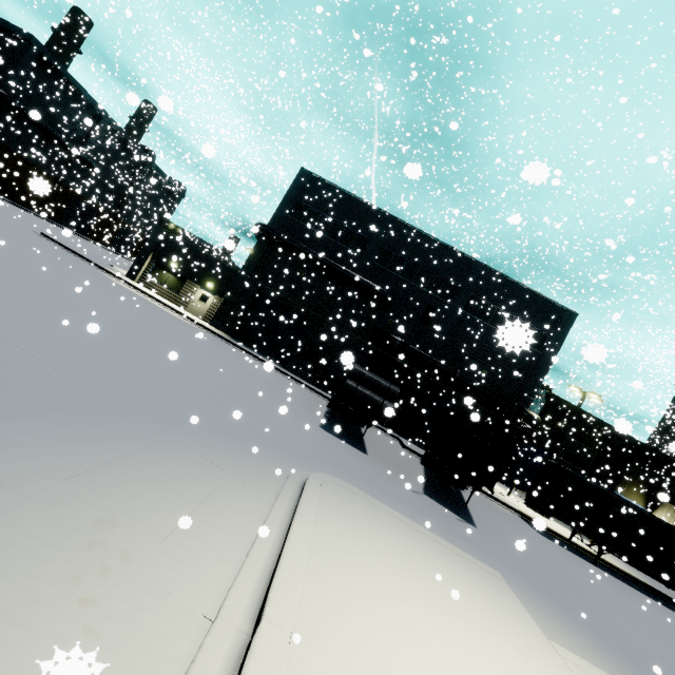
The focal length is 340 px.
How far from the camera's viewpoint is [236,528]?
496 cm

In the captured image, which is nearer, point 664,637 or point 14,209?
point 664,637

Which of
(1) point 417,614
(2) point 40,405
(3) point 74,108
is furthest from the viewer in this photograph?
(3) point 74,108

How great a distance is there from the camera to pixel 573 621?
877 centimetres

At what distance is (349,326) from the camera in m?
26.8

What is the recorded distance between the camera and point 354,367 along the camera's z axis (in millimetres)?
15203

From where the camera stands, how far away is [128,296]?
66.1ft

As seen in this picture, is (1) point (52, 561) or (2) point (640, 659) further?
(2) point (640, 659)

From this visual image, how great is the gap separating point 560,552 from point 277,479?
1765 centimetres

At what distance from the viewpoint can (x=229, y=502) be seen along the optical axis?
18.0 feet

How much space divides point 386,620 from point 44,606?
373cm

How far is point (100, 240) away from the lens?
53.2 m

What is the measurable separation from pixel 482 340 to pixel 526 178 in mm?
26473

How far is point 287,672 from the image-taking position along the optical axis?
2.99 metres

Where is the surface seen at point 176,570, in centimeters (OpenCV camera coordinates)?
(-177, 256, 372)

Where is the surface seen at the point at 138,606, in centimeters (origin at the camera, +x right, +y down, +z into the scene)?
(-184, 249, 312)

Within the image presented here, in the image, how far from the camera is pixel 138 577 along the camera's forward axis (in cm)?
340

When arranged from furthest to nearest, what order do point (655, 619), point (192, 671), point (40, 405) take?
point (655, 619) > point (40, 405) > point (192, 671)

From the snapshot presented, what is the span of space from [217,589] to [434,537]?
610cm

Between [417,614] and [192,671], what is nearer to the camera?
[192,671]

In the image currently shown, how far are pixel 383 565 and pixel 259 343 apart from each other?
22921 mm

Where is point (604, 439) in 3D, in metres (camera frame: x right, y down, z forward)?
(28.22, 10.74, 35.62)

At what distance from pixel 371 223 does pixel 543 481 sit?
21.7 m
